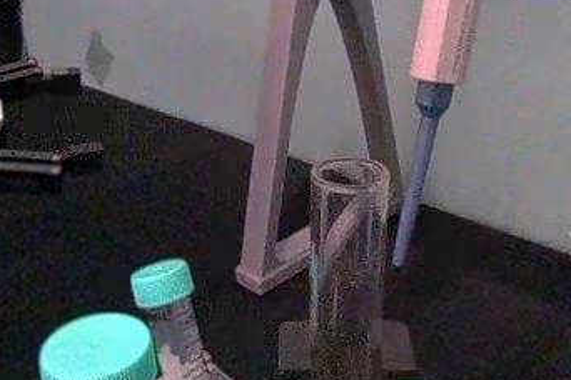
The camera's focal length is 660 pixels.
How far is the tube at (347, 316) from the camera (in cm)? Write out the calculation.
Physical span: about 1.5 cm
Edge pixels: (309, 316), (381, 316)
Span in pixels = 381 - 309 = 72 px
Distance = focal length * physical span / span in pixels = 660 * 1.5 / 72 = 13.8 cm
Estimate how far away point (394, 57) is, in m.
0.53
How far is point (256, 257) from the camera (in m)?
0.44
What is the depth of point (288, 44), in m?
0.41
